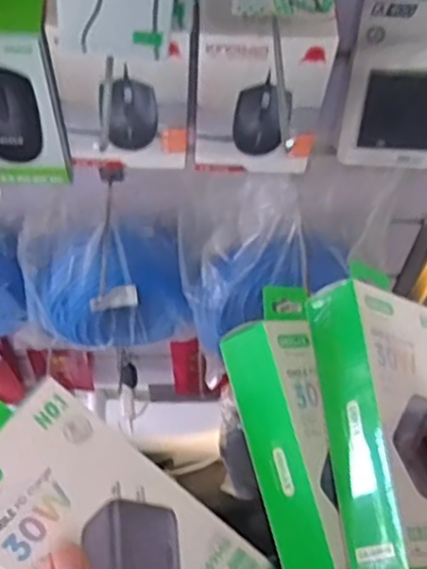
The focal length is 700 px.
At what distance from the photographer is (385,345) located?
1.286 feet

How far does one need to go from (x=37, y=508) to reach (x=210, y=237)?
15.66 inches

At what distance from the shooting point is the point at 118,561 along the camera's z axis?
350mm

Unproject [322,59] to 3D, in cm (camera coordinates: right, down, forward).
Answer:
(7.6, -15.2, 50.9)

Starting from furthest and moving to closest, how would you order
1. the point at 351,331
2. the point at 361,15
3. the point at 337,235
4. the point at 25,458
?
the point at 337,235 → the point at 361,15 → the point at 351,331 → the point at 25,458

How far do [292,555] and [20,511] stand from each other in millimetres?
148

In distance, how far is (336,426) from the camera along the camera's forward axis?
37.9 centimetres

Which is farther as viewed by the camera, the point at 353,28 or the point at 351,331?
the point at 353,28

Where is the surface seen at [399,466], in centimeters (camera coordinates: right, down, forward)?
(9.8, 9.6, 35.6)

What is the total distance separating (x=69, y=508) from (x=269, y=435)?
0.12m

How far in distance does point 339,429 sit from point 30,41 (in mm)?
323

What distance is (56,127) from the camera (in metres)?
0.56

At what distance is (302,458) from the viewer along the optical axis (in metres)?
0.37

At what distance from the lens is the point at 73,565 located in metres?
0.33

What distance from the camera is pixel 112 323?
0.77m

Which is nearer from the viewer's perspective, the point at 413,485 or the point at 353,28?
the point at 413,485

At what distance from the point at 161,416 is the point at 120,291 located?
0.44 m

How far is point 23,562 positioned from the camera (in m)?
0.33

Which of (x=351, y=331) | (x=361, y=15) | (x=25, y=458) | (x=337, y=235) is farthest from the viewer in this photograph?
(x=337, y=235)

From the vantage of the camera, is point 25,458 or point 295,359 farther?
point 295,359

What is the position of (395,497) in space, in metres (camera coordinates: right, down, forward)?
(0.094, 0.110, 0.347)

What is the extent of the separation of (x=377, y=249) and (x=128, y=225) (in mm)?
270

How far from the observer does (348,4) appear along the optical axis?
534 mm
